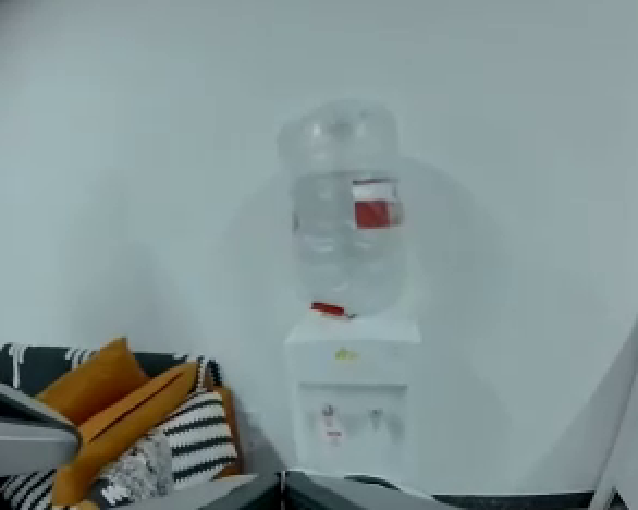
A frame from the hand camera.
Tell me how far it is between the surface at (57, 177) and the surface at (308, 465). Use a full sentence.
As the crow flies, the surface at (57, 177) to the surface at (308, 465) is 1516 mm.
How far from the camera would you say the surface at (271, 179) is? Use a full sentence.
The surface at (271, 179) lies at roughly 987 mm from the camera.
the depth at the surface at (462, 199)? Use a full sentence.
The distance between the lens and the surface at (462, 199) is 870 mm.
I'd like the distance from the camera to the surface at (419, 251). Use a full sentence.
Measured from the camera, the surface at (419, 251) is 910 mm away.
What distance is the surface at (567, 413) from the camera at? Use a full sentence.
From where the picture was taken, the surface at (567, 413) is about 833 mm away.
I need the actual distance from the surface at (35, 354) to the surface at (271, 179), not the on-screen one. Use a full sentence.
The real-world distance between the surface at (35, 354) and the surface at (271, 179) is approximately 1544 mm.
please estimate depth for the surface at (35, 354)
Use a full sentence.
The surface at (35, 354) appears at a camera distance of 1303 mm.
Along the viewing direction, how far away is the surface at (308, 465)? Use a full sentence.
By my estimate, the surface at (308, 465) is 722 mm from the camera.
